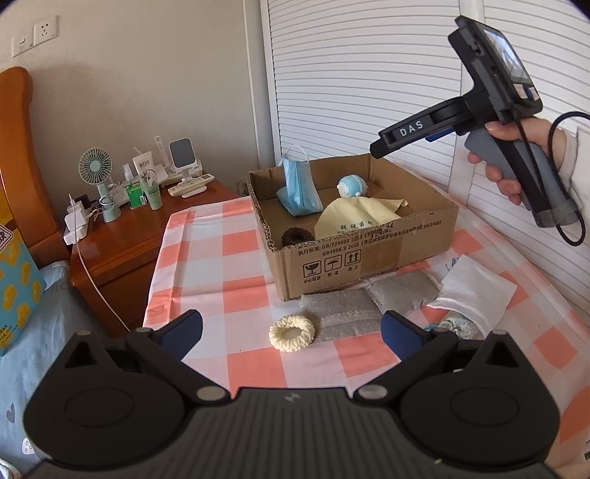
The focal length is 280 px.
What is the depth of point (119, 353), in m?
0.08
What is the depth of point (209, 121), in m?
0.90
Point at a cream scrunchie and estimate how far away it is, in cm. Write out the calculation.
Pixel: (298, 343)
Opposite edges: (271, 343), (312, 323)
Span in pixels = √((312 - 271)² + (343 - 323)²) = 46 px
Real span ≈ 4.6 cm
Distance from the camera = focal length · real span / span in pixels = 280 · 4.6 / 46 = 28.0 cm
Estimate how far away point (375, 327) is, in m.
0.27
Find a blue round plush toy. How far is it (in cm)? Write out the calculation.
Pixel: (351, 185)
Opposite edges: (337, 188), (366, 183)
Span in pixels = √((366 - 337)² + (188 - 183)²) = 29 px
Real span ≈ 5.0 cm
Distance from the camera = focal length · real span / span in pixels = 280 · 5.0 / 29 = 48.3 cm
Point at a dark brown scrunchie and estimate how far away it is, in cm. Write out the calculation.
Pixel: (295, 231)
Opposite edges: (281, 238), (309, 232)
Span in pixels = √((309 - 281)² + (238 - 232)²) = 29 px
Real span ≈ 3.9 cm
Distance from the camera = focal length · real span / span in pixels = 280 · 3.9 / 29 = 37.7 cm
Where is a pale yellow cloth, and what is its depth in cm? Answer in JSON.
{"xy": [345, 215], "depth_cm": 39.9}
